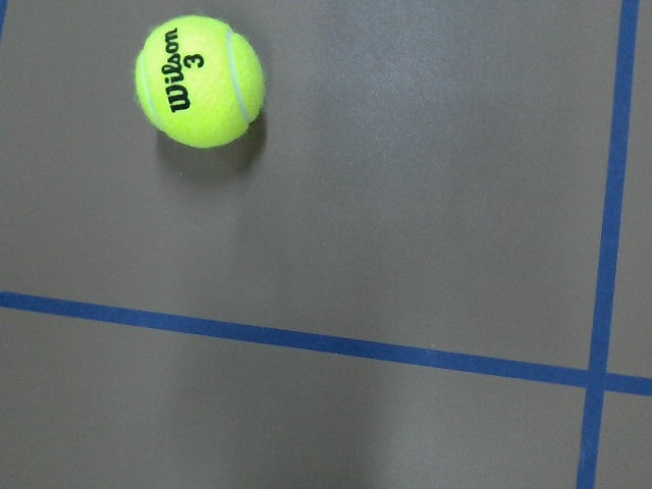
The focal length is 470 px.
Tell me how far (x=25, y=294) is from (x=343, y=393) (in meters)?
0.211

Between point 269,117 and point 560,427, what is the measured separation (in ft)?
0.826

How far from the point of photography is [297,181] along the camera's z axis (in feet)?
0.951

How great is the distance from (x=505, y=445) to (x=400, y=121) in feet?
0.658

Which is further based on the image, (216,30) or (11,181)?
(11,181)

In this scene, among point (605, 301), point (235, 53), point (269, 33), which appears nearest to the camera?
point (235, 53)

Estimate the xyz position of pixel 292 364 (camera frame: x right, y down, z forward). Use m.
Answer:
(-0.020, 0.073, 0.284)

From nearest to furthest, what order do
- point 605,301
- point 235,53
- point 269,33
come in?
point 235,53
point 605,301
point 269,33

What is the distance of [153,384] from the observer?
0.951 feet

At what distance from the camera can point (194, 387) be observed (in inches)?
11.33

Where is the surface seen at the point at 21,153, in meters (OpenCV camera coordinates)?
(-0.199, -0.058, 0.306)

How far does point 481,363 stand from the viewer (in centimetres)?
27.5

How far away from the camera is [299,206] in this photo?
0.948 feet

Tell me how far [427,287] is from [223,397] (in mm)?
140

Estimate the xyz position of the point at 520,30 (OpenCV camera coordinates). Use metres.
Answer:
(0.117, -0.129, 0.284)

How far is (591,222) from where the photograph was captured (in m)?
0.274

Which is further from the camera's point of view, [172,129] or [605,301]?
[605,301]

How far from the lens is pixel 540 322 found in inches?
10.76

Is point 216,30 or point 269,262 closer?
point 216,30

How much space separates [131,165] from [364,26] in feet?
0.559

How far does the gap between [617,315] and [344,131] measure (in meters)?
0.192

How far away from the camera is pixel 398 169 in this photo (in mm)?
285

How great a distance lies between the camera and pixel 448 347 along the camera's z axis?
0.277 m
